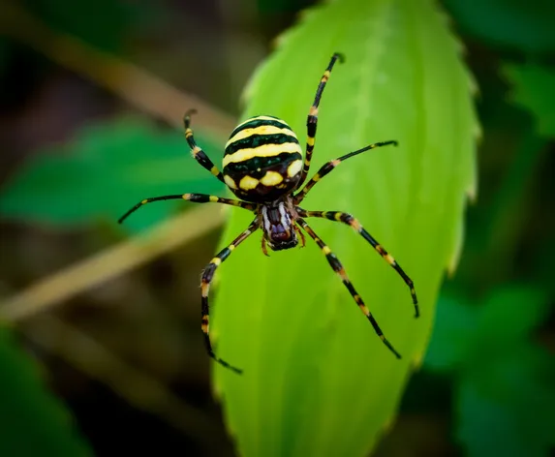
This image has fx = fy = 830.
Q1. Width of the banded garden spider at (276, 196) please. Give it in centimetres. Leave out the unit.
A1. 3.8

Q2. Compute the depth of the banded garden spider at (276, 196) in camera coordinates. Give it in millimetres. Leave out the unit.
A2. 116

